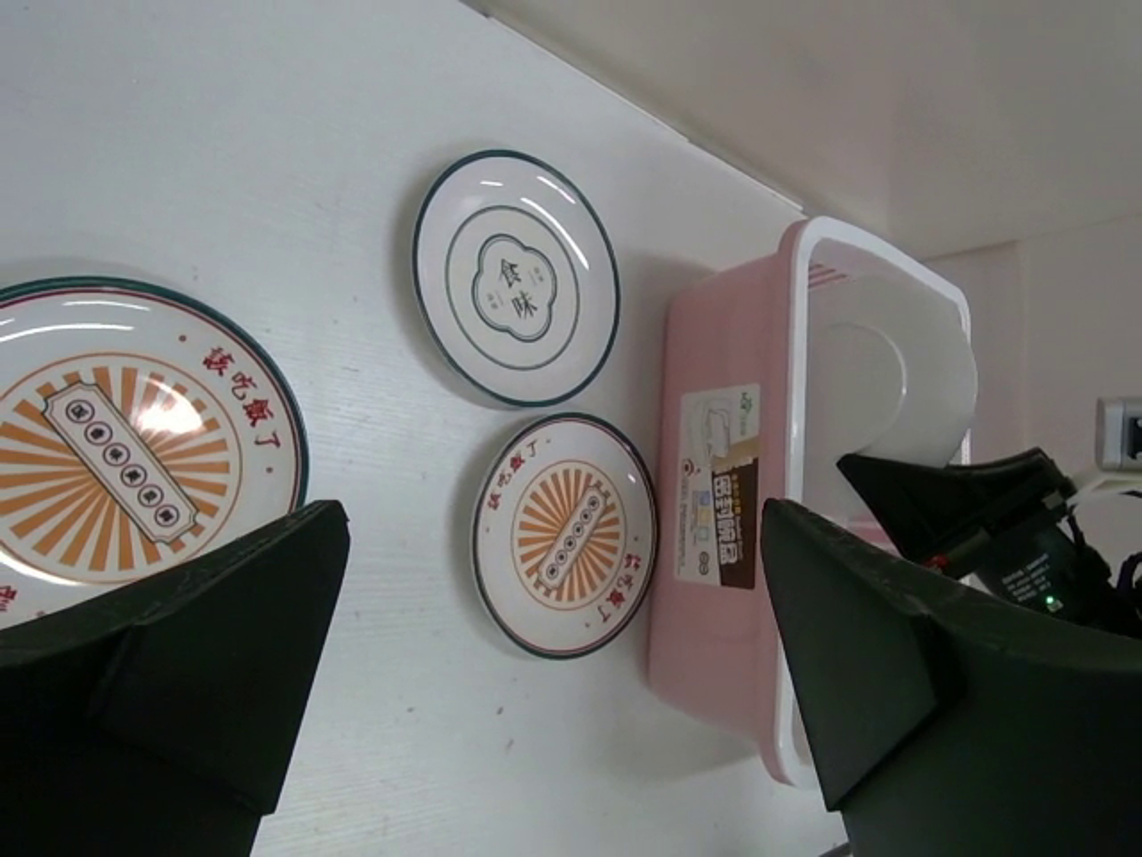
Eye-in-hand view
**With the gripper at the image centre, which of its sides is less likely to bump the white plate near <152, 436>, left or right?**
right

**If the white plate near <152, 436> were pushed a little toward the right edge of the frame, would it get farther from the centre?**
no

